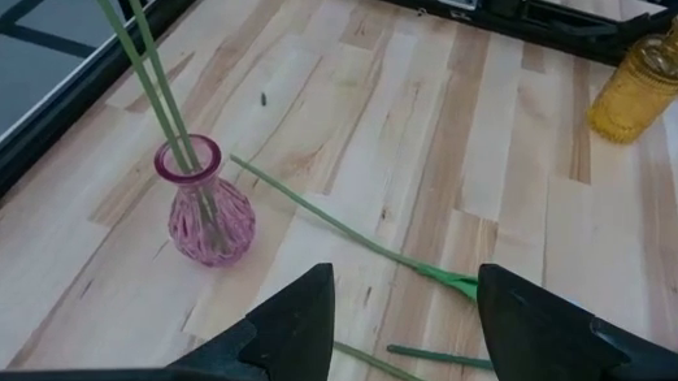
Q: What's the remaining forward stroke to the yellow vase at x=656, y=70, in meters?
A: 0.323 m.
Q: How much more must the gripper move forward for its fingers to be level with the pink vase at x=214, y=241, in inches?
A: 6.8 in.
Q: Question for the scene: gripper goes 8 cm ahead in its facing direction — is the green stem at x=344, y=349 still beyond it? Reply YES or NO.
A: YES.
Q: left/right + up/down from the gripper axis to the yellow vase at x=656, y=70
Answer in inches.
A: Right by 10.4 in, then up by 1.8 in.
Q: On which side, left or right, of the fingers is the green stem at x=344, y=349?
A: Left.
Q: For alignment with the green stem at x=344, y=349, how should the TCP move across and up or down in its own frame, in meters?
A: Left by 0.028 m, then down by 0.143 m.
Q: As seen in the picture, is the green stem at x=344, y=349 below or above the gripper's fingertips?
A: Below.
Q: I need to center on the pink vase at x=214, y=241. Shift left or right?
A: Left.
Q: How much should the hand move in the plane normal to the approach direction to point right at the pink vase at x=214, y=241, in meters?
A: Left by 0.118 m, then down by 0.064 m.
